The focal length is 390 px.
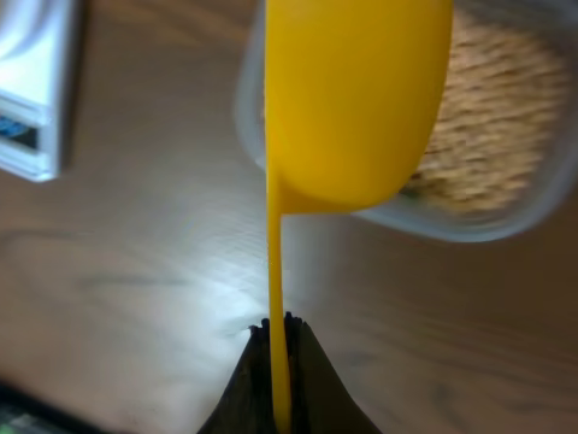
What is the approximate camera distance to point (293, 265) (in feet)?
0.988

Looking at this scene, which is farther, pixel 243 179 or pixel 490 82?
pixel 243 179

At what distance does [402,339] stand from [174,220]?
0.200 m

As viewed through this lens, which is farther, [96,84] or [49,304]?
[49,304]

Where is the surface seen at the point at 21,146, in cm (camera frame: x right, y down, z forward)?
(-21.4, -5.6, 30.0)

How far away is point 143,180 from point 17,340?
239mm

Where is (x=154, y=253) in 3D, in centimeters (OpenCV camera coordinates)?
(-11.3, 3.1, 32.3)

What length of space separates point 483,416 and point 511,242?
0.461ft

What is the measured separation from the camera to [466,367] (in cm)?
29.6

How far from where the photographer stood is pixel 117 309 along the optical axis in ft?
1.140

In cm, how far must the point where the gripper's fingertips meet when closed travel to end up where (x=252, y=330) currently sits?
23.7

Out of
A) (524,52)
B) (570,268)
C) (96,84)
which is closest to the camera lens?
(524,52)

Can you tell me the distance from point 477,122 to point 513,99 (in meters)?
0.019

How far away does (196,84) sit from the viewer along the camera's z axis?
277 millimetres

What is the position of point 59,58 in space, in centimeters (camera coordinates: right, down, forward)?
(-16.5, -11.4, 27.0)

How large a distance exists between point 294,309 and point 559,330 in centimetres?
18.4

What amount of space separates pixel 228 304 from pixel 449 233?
0.190 m

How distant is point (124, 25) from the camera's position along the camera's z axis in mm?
274

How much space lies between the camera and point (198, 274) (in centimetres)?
32.0

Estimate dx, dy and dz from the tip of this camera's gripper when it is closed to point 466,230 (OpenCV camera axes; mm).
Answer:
(92, -28, 102)

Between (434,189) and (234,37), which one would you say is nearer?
(434,189)

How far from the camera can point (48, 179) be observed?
1.060 feet

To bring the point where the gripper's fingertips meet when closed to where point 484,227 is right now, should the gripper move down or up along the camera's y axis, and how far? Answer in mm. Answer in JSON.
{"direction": "up", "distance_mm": 29}

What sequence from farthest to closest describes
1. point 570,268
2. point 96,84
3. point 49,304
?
point 49,304 > point 96,84 > point 570,268

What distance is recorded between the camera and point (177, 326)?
0.339 meters

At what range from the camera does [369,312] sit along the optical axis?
299mm

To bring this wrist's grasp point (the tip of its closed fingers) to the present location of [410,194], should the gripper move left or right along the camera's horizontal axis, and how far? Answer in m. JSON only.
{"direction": "right", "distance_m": 0.070}
